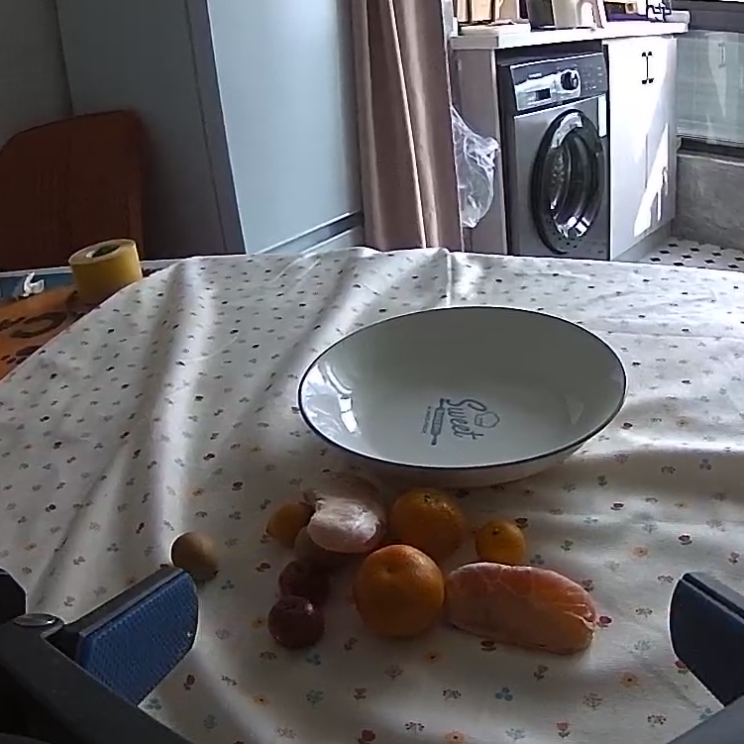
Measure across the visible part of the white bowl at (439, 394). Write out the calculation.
True size ~ 20.4 cm
Edges: (298, 396), (624, 396)
Apparent size = 624 - 298 = 326 px
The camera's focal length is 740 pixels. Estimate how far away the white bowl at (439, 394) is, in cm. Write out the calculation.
Depth = focal length * true size / apparent size = 740 * 20.4 / 326 = 46.3 cm
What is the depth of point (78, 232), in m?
1.270
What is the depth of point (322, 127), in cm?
138.1
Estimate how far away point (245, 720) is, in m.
0.291
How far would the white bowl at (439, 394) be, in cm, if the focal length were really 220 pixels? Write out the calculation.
Depth = focal length * true size / apparent size = 220 * 20.4 / 326 = 13.8 cm
